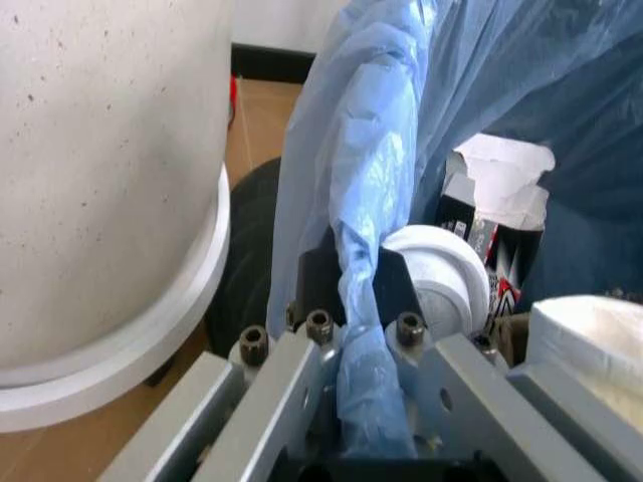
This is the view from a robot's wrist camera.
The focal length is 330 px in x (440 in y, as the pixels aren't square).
more distant: the black-white-red pack located at [492, 242] or the point at [510, 409]: the black-white-red pack located at [492, 242]
more distant: the point at [620, 365] or the point at [40, 177]: the point at [40, 177]
more distant: the point at [471, 281] or the point at [102, 235]: the point at [102, 235]
the point at [470, 200] distance from viewpoint: 18.5 centimeters
point-to-point distance the point at [620, 365]–the black-white-red pack located at [492, 242]: 10.8 centimeters
lens-to-point at [459, 182] distance: 18.9 centimeters
